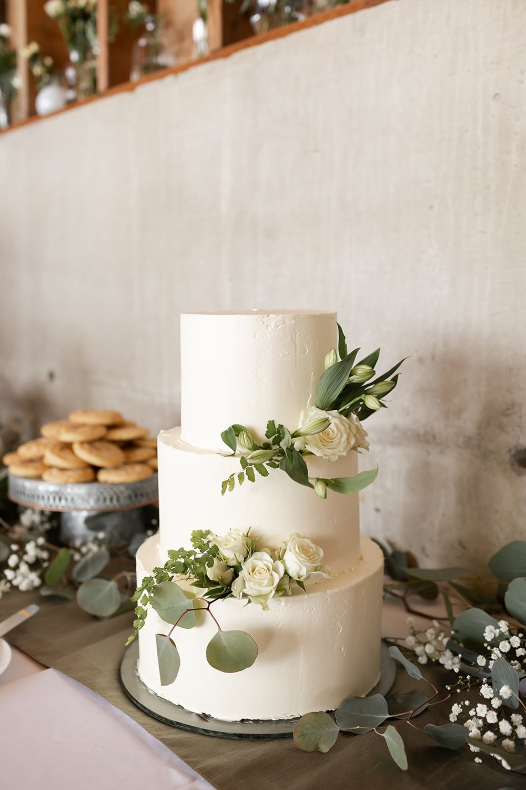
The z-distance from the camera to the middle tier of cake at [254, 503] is 108 cm.
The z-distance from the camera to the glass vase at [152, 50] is 195 cm.
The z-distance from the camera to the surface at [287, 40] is 158 cm.
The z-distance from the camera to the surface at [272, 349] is 107 cm.
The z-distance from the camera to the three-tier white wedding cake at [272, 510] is 108 cm.
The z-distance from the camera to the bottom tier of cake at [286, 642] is 107 cm.
